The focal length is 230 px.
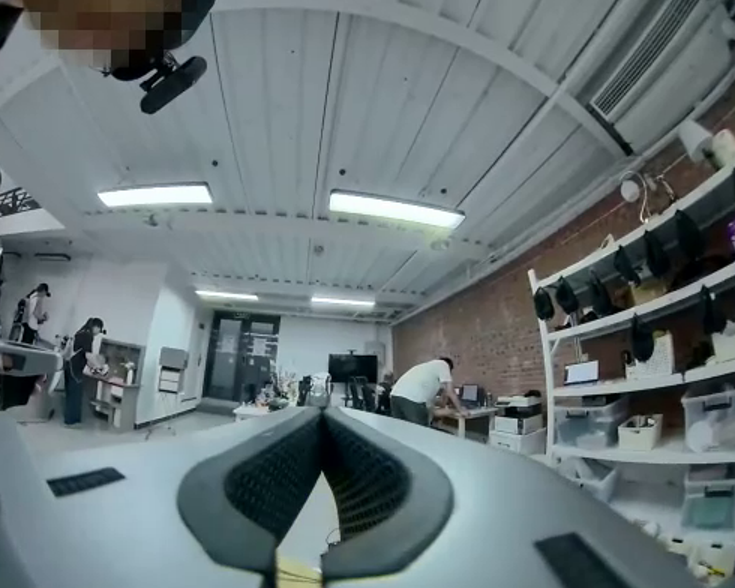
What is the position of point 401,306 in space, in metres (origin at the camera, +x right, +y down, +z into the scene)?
(0.795, 0.297, 5.344)

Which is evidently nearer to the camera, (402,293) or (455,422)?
(455,422)

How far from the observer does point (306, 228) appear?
2531mm

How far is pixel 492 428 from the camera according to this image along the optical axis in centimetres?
252.4

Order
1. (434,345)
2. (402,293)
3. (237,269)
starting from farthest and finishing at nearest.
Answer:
(402,293) → (434,345) → (237,269)

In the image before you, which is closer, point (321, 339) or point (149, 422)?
point (149, 422)

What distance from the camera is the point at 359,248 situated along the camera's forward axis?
3258 mm

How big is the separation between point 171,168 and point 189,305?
337.3 centimetres

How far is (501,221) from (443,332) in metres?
2.203

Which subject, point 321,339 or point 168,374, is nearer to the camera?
point 168,374

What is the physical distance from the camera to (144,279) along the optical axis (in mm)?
2744

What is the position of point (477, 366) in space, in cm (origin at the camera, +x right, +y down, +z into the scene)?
(165.2, 105.8, 319.9)

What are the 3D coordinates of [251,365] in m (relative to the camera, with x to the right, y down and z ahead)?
(-2.695, 1.707, 4.721)

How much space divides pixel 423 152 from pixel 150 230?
3640 mm

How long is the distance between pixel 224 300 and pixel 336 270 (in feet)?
9.563

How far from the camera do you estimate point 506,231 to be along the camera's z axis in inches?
113.18

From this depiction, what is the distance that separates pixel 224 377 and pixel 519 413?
5.568m

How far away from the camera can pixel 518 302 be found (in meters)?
2.684

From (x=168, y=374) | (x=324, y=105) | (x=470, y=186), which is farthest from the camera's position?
(x=168, y=374)

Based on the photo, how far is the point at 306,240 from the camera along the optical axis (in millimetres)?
2994

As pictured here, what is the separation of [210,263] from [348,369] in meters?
3.816

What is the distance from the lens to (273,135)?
4.896ft

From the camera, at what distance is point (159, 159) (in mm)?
1383
